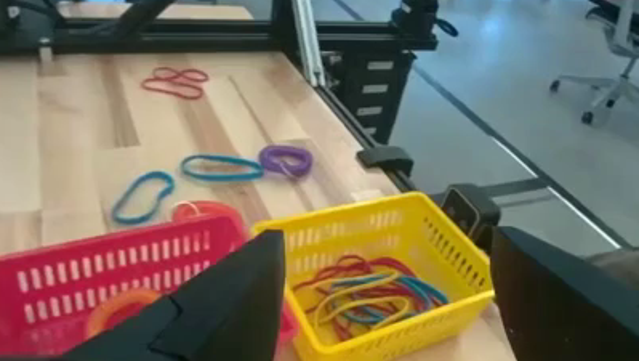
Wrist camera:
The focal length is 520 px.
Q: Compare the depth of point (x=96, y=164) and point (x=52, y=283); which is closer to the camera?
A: point (x=52, y=283)
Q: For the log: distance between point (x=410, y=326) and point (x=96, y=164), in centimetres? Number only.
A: 32.3
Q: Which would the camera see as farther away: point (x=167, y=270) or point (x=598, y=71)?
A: point (x=598, y=71)
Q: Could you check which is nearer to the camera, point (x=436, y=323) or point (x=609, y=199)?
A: point (x=436, y=323)
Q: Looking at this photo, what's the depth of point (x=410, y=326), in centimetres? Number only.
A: 32.3
